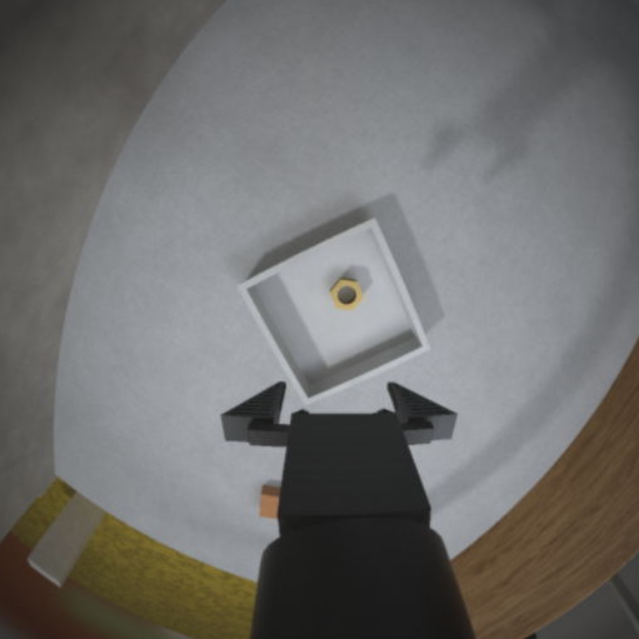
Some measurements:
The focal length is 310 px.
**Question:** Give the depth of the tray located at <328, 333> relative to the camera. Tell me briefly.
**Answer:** Looking through the camera, the tray located at <328, 333> is about 366mm away.

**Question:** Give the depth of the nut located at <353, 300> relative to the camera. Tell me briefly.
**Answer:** Looking through the camera, the nut located at <353, 300> is about 343mm away.

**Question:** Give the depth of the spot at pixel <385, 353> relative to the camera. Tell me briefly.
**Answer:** Looking through the camera, the spot at pixel <385, 353> is about 365mm away.

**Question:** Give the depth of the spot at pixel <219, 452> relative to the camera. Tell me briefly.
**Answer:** Looking through the camera, the spot at pixel <219, 452> is about 421mm away.

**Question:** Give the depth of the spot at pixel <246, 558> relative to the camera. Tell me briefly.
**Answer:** Looking through the camera, the spot at pixel <246, 558> is about 505mm away.

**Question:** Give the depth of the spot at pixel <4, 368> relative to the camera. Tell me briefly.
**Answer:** Looking through the camera, the spot at pixel <4, 368> is about 255mm away.

